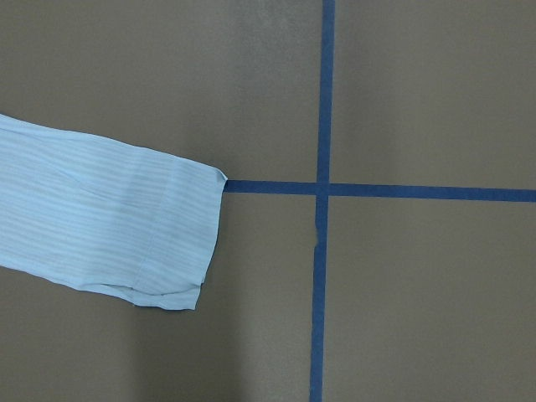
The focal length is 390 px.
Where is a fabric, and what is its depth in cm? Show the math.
Location: (105, 215)
Edges: (79, 289), (117, 142)
Size in pixels = √((117 - 79)² + (289 - 142)²) = 152 px
Real size ≈ 12.2 cm
Distance = focal length · real size / size in pixels = 390 · 12.2 / 152 = 31.3 cm
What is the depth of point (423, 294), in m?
0.312
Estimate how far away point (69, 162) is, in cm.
31.3
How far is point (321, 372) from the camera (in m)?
0.311
